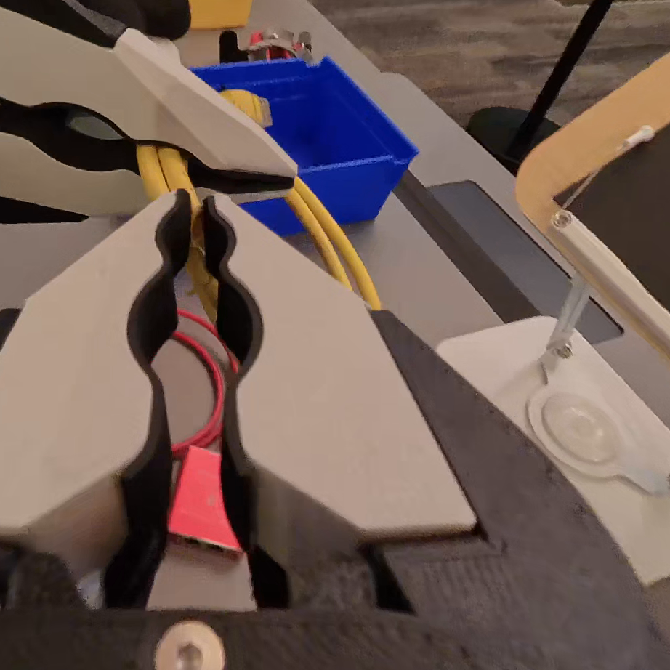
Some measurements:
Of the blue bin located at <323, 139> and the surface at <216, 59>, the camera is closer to the blue bin located at <323, 139>.
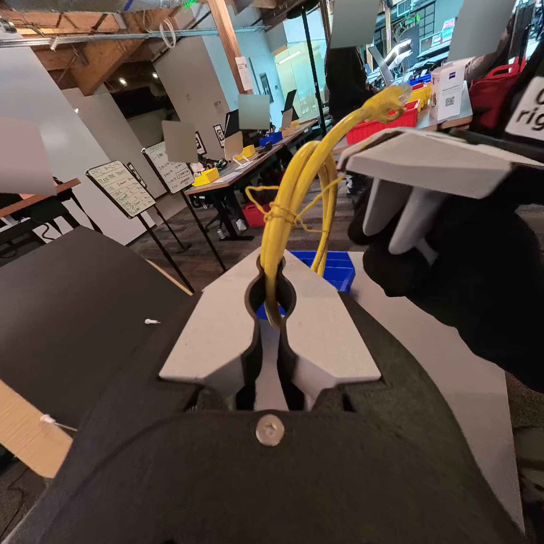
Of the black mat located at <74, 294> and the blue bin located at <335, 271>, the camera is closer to the black mat.
